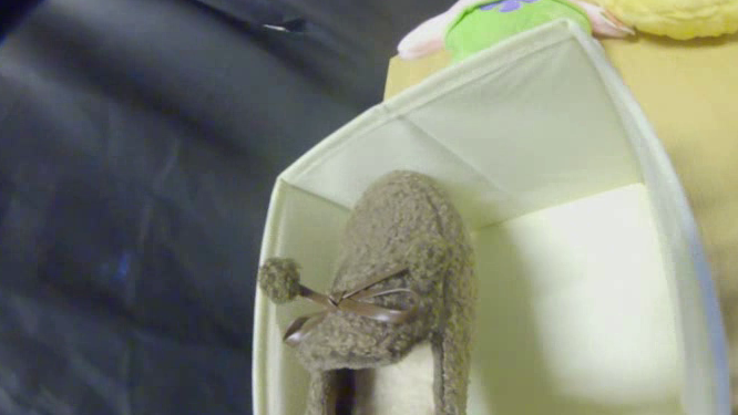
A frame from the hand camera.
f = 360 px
Find the real distance, not the image one, between the green plush toy seen at x=502, y=21 and the surface at x=535, y=70.
Answer: Straight line: 7.0 inches.
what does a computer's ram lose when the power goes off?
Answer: the data stored in it
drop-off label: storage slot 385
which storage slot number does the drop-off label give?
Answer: the label gives storage slot 385.
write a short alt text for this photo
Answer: a fuzzy brown slipper with a ribbon bow sits inside a pale fabric bin.
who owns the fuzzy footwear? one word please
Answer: unknown
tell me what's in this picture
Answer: a brown fuzzy slipper with a bow and pom-pom is in an off-white open bin, with colorful soft things behind it and a dark sheet-like surface to the left.
